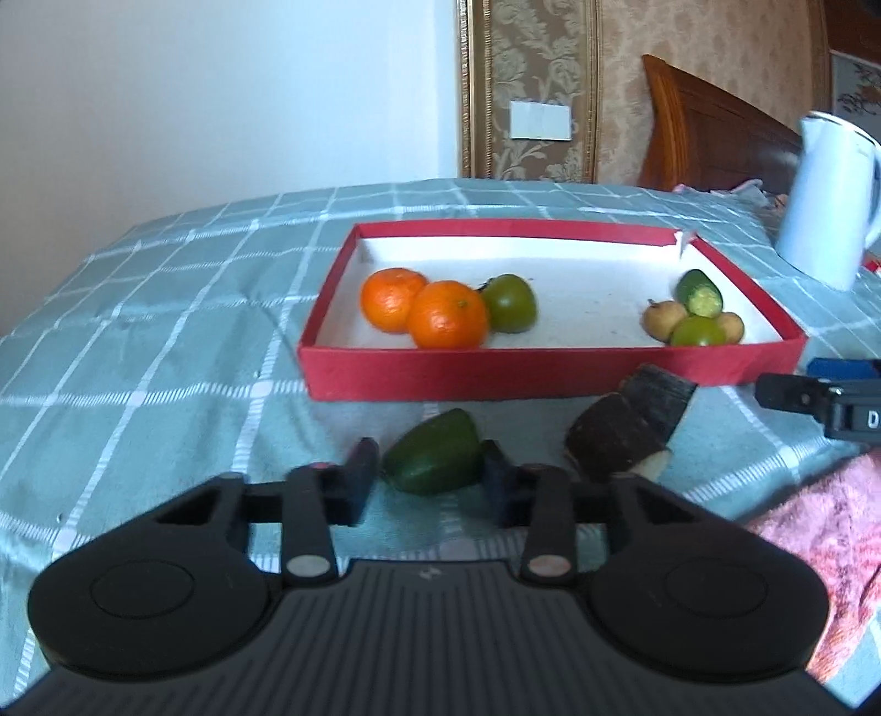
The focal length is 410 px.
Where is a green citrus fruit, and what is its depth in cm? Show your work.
Location: (509, 299)
Endpoints: (501, 275), (519, 332)
Span in the image = √((519 − 501)² + (332 − 275)²) = 60 px
Actual span ≈ 3.5 cm
Distance = focal length × actual span ÷ span in the image = 410 × 3.5 ÷ 60 = 23.9 cm
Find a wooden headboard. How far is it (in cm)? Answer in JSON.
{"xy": [711, 140], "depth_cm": 96.8}
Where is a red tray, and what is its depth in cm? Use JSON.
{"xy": [594, 274], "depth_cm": 31.6}
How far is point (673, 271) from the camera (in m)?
0.325
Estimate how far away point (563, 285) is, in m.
0.299
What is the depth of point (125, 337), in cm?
25.5
